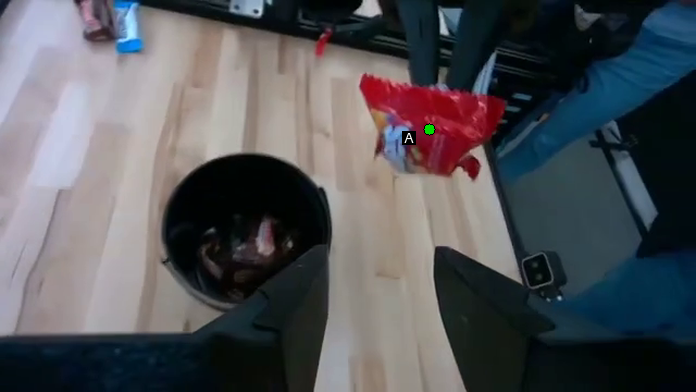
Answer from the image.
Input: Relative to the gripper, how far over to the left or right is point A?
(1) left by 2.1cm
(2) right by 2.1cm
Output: 2
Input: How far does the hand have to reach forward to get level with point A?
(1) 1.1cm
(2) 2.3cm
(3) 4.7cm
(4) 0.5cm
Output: 3
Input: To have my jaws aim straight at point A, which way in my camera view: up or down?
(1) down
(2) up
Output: 2
